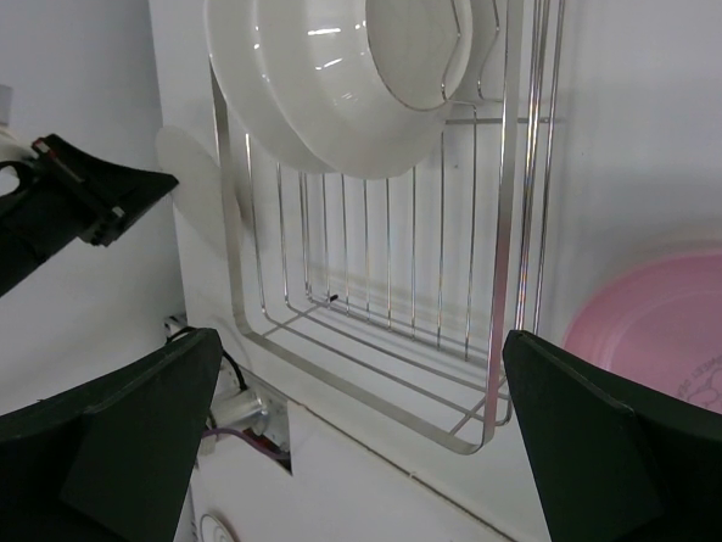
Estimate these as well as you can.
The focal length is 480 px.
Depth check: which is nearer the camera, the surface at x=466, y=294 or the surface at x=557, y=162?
surface at x=557, y=162
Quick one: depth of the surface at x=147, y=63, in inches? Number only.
34.1
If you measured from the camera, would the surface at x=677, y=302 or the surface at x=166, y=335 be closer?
surface at x=677, y=302
